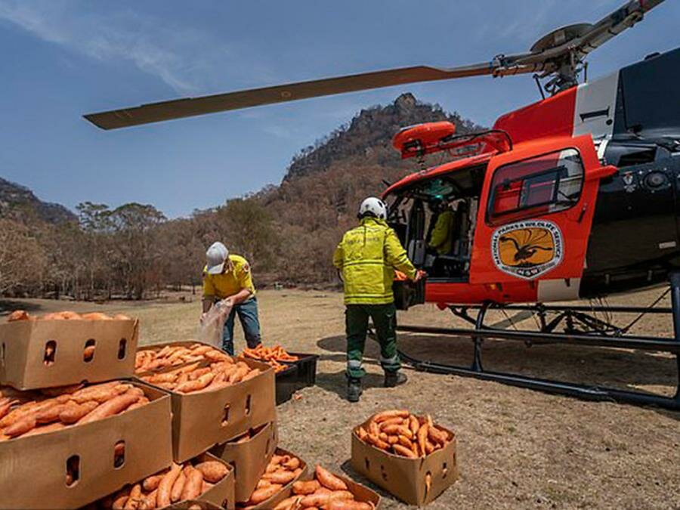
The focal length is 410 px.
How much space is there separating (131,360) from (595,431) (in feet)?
11.5

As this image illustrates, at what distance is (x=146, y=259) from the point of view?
30031 mm

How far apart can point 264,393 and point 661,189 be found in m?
4.21

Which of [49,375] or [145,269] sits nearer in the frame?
[49,375]

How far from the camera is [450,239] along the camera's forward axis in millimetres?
6863

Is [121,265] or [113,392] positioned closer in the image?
[113,392]

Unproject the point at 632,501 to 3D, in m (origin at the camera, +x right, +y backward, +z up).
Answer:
(1.71, -2.39, -1.44)

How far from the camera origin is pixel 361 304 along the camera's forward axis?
4258 mm

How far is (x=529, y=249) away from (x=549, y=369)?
1.70m

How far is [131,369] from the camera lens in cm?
240

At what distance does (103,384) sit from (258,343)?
3.07m

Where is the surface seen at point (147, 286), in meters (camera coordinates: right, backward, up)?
(-13.70, -29.03, -2.26)

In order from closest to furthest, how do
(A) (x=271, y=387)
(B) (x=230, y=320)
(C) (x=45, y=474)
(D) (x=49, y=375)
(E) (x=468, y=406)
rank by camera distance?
(C) (x=45, y=474) → (D) (x=49, y=375) → (A) (x=271, y=387) → (E) (x=468, y=406) → (B) (x=230, y=320)

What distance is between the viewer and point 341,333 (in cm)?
855

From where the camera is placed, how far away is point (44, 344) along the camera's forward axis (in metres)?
1.99

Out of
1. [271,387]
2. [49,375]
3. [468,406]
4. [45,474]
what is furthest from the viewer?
[468,406]

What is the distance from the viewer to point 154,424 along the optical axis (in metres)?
2.00

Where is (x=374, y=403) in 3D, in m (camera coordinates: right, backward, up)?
(0.35, -4.12, -1.51)

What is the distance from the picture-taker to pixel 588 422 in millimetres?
3469

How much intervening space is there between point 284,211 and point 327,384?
234ft

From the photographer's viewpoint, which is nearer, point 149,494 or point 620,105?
point 149,494

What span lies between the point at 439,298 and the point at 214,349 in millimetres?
3250

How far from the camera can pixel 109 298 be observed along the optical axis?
90.9 feet
